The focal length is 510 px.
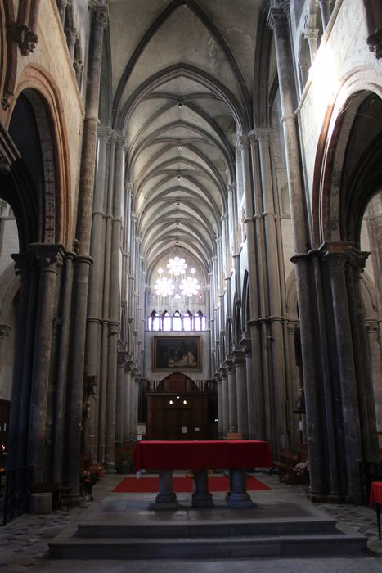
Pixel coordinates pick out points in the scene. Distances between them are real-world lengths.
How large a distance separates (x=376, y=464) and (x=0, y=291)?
15.9 meters

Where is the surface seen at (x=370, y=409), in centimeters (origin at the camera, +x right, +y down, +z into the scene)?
(394, 270, 1116)

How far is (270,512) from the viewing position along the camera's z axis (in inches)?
339

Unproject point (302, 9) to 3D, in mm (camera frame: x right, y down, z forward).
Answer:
(3053, -7599, 13938)

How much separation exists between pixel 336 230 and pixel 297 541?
24.3ft

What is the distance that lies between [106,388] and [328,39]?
1391 cm

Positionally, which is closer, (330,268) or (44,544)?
(44,544)

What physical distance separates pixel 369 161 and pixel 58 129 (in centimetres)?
766

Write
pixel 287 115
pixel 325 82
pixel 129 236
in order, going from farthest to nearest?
1. pixel 129 236
2. pixel 287 115
3. pixel 325 82

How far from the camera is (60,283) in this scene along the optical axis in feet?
38.7

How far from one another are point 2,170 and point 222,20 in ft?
56.8

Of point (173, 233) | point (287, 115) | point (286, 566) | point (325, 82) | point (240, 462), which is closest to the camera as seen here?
point (286, 566)

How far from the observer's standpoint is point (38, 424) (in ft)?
34.2

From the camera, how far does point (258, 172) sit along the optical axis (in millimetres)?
21484

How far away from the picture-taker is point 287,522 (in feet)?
25.1

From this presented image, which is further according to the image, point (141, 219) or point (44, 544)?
point (141, 219)

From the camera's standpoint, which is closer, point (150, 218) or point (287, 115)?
point (287, 115)

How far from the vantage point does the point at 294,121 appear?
14.2 meters

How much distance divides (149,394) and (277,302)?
22.7 meters

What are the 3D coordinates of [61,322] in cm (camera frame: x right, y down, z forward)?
(-291, 82, 1145)

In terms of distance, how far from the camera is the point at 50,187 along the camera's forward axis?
1184 centimetres

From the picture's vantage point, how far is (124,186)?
2839 cm

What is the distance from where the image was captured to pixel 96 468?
12523mm
